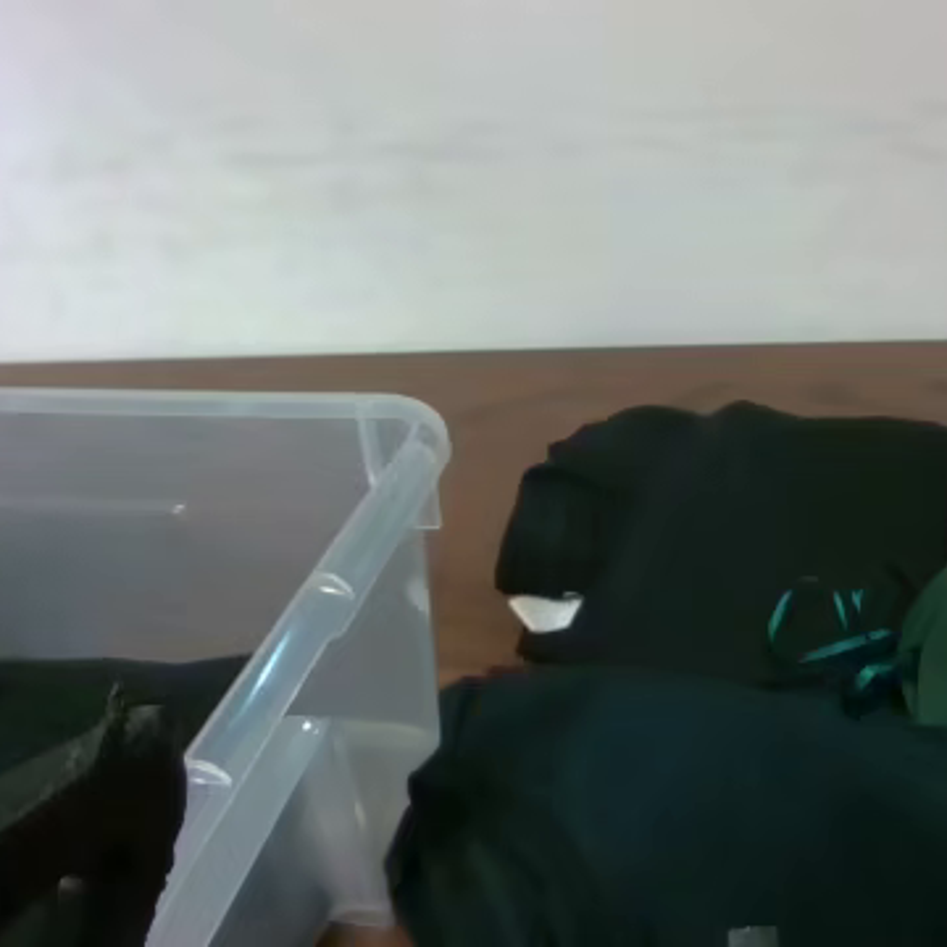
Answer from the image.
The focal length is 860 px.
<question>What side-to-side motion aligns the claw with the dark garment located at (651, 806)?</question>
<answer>right: 1.4 centimetres</answer>
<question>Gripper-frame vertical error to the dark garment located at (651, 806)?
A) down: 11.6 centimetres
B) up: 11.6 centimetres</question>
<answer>A</answer>
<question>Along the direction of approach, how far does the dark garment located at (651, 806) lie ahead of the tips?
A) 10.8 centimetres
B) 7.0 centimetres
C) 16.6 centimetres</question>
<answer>A</answer>
